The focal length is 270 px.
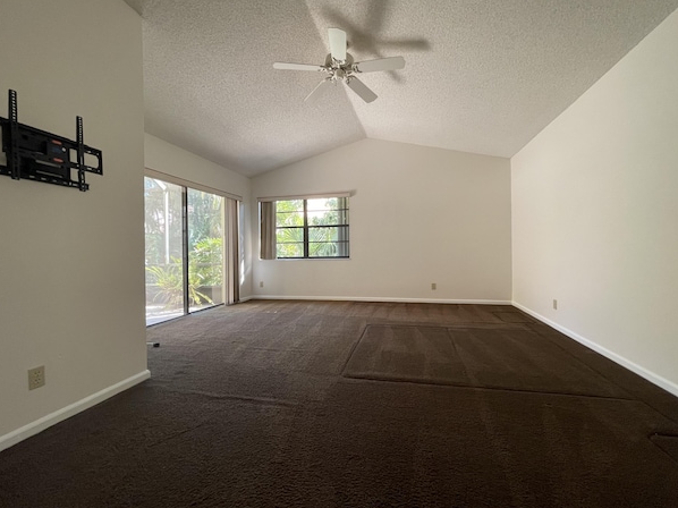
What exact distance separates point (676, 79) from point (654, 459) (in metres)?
2.13

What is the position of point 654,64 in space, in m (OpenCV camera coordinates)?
(2.10, -1.26, 1.73)

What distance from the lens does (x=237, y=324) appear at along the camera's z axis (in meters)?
3.51

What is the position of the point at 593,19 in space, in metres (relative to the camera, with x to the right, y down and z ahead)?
(1.69, -1.55, 1.73)

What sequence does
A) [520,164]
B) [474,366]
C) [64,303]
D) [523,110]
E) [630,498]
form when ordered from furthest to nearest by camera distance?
[520,164] > [523,110] > [474,366] > [64,303] > [630,498]

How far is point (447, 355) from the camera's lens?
237cm

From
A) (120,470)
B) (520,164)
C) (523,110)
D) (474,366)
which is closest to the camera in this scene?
(120,470)

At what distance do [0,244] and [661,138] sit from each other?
12.3 feet

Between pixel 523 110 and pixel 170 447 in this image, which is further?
pixel 523 110

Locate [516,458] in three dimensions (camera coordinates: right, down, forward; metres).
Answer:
(0.78, 0.90, 1.18)

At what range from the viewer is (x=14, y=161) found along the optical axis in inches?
53.0

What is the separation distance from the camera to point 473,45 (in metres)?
2.15

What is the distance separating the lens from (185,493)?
3.47 ft

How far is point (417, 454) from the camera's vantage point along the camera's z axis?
4.03ft

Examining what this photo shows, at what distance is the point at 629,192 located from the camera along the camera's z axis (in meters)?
1.96

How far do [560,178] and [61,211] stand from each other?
168 inches

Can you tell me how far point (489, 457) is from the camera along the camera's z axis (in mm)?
1194

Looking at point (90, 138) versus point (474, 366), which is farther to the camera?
point (474, 366)

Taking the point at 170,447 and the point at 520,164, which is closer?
the point at 170,447

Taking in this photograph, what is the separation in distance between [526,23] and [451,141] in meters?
2.48

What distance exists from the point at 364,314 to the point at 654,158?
3.20 m

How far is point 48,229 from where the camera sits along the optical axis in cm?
151

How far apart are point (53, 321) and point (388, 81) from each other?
3353 mm
